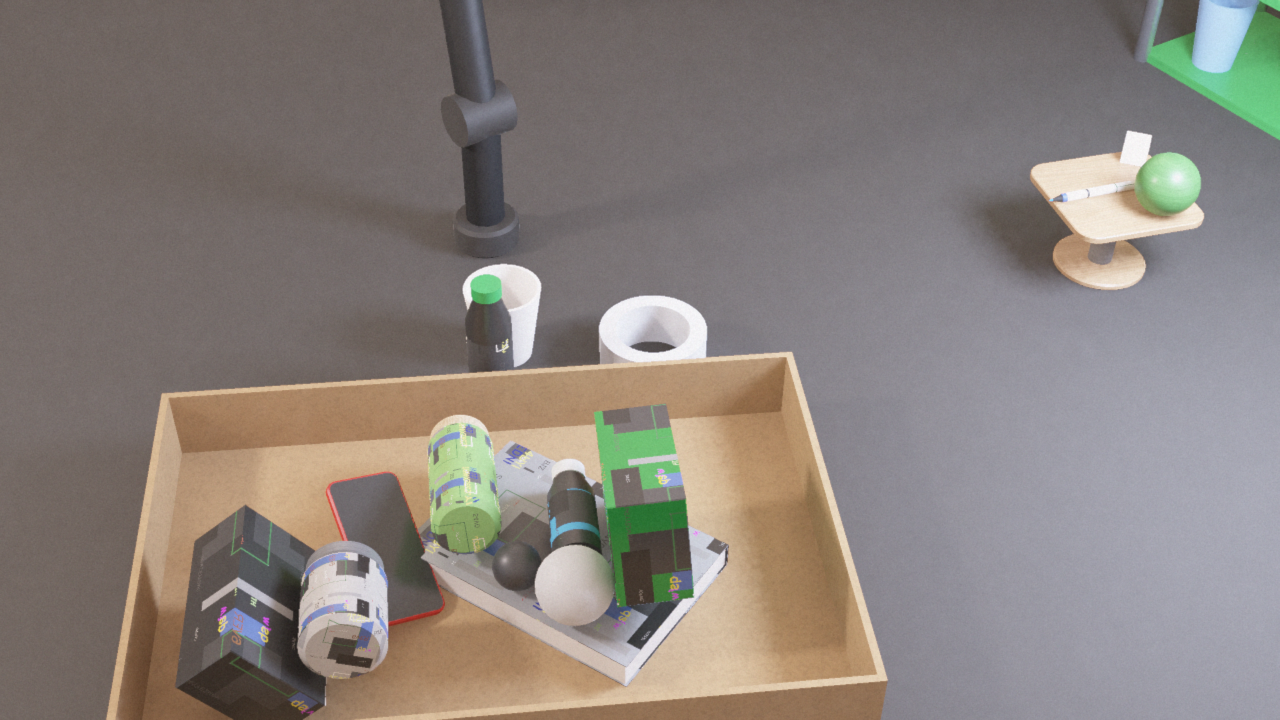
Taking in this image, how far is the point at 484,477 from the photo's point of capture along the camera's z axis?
1.380 metres

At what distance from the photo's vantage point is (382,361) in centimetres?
163.5

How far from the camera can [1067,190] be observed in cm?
171.8

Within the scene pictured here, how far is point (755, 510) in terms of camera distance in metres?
1.476

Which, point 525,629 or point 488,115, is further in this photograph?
point 488,115

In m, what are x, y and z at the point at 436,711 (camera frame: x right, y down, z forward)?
(-0.167, 0.288, 1.297)

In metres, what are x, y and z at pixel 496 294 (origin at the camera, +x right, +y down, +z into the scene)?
(-0.136, -0.062, 1.497)

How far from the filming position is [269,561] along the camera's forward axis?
1297 mm

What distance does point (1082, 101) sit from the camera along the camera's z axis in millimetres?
2043

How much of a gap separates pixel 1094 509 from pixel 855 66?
82.7 centimetres

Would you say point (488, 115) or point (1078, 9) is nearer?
point (488, 115)

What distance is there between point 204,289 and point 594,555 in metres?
0.646

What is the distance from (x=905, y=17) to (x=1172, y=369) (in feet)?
2.527

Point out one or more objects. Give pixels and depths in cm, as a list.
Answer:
- box [644,506]: 125.8 cm
- bottle [572,508]: 137.5 cm

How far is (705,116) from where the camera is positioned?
2.005 meters

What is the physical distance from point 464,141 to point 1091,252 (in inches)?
27.71

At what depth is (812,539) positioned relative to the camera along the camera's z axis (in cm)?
144.8

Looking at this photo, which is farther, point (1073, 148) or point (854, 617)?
point (1073, 148)
